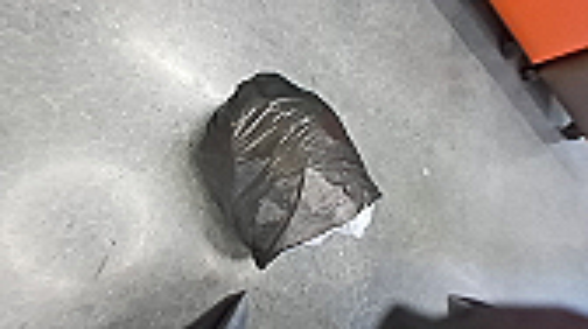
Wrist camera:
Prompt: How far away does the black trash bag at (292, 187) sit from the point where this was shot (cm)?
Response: Roughly 50.6cm from the viewpoint.

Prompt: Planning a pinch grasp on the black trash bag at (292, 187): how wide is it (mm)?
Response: roughly 263mm

